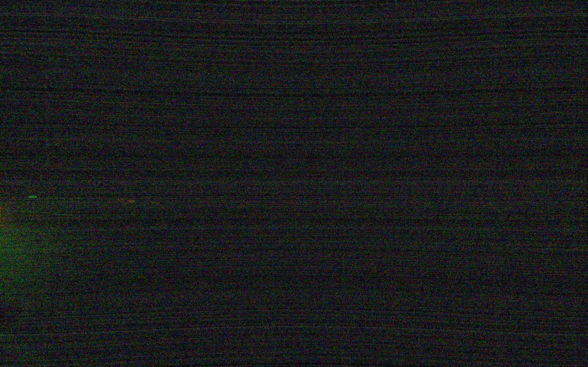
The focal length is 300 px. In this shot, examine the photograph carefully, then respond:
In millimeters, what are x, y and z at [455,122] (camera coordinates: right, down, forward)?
(8563, -3419, 16004)

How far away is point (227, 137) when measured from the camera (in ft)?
83.7

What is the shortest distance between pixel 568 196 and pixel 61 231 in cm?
1994

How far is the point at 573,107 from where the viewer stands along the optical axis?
44.6 ft

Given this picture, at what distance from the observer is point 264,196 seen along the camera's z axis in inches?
775

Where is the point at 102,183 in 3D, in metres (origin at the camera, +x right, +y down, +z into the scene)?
(-18.72, -0.54, 29.32)

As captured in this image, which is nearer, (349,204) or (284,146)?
(349,204)

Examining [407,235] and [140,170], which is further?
[140,170]

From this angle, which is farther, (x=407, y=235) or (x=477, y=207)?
(x=477, y=207)

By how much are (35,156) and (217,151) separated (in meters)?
31.5

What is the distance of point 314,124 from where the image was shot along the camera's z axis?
2064 centimetres

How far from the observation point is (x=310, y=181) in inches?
702

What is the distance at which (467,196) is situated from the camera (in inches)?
516

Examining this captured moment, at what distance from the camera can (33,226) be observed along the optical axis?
489 inches

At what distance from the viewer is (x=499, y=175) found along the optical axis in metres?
12.8

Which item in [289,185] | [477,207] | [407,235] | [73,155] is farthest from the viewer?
[73,155]

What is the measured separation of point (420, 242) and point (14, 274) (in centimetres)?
922

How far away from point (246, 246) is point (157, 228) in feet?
18.5

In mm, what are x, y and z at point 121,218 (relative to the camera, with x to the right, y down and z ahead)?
(-9116, 1487, 15881)

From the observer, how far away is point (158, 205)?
20.4 m

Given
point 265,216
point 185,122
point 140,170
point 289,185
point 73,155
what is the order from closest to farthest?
point 265,216, point 289,185, point 140,170, point 185,122, point 73,155

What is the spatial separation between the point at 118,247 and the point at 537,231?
12.7 meters

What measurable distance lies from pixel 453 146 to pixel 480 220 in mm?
5689
